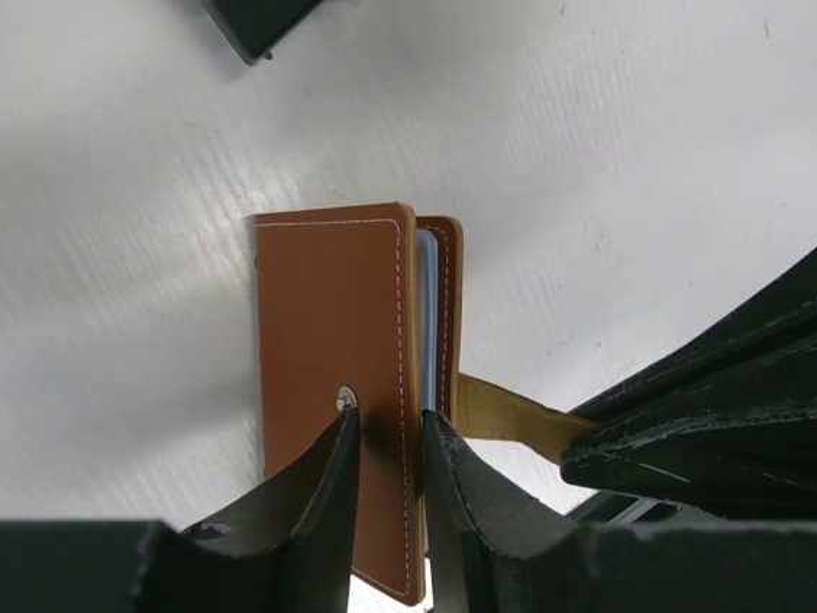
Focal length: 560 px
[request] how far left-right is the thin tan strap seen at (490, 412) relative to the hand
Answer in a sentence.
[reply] I need to move sideways to line up with the thin tan strap seen at (490, 412), and the move is 25mm to the right.
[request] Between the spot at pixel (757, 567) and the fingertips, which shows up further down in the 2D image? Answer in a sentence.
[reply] The spot at pixel (757, 567) is further down in the 2D image.
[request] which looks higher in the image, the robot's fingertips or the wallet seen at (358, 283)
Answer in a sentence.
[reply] In the image, the wallet seen at (358, 283) appears higher than the robot's fingertips.
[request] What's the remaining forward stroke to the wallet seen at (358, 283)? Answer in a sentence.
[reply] To be level with the wallet seen at (358, 283), the gripper must still advance 22mm.
